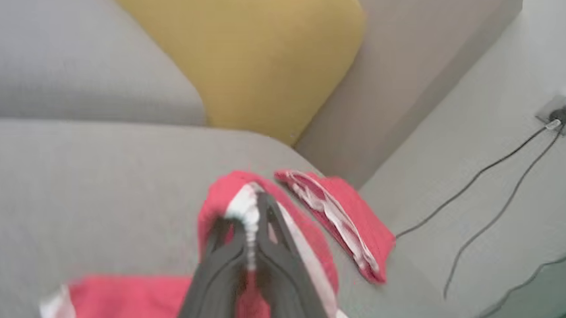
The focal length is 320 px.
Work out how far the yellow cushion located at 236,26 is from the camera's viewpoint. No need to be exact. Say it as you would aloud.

seventy centimetres

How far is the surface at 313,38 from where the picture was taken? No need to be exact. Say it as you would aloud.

sixty-eight centimetres

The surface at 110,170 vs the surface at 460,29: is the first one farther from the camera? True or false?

false

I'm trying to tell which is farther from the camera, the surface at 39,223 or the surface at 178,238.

the surface at 178,238

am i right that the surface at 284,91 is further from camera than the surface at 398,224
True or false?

false

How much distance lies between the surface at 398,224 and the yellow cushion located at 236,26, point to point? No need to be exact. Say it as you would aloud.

seventy-six centimetres

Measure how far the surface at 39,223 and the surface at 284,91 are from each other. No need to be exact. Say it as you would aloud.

fifty-nine centimetres

